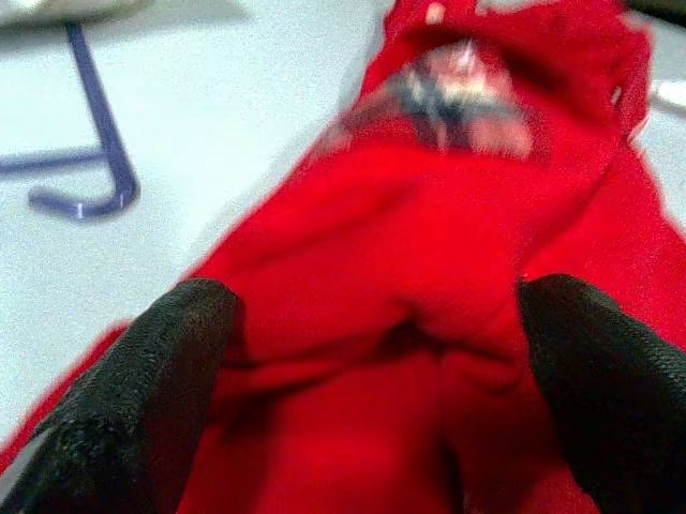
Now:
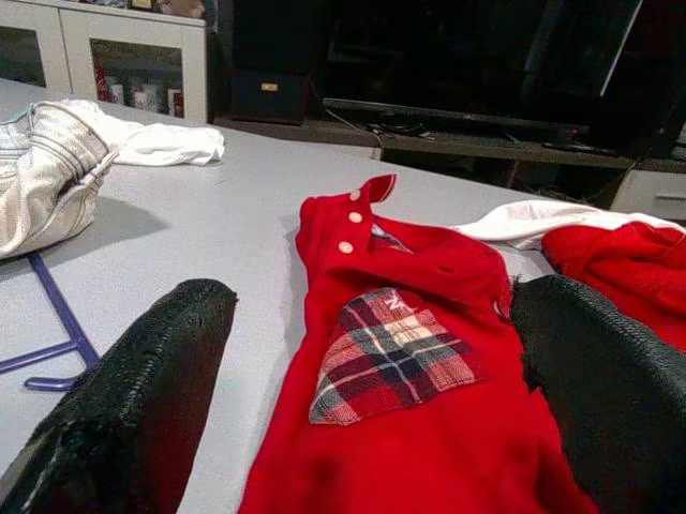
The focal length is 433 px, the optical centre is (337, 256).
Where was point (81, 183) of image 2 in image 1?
out of view
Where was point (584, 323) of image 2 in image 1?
on the gripper
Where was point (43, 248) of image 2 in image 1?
[86, 19]
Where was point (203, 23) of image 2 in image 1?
out of view
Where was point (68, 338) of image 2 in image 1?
[97, 141]
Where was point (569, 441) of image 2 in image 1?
on the gripper
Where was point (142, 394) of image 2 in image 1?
on the gripper
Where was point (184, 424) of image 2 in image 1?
on the gripper
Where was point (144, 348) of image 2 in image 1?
on the gripper
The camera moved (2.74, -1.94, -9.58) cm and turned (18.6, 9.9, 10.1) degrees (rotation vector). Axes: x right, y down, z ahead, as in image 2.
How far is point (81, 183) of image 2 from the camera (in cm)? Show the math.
In image 1: out of view, so can't triangulate
Estimated depth: about 34.4 cm
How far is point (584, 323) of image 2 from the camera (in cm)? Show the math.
In image 1: it moves with the camera, so can't triangulate
Estimated depth: about 7.8 cm
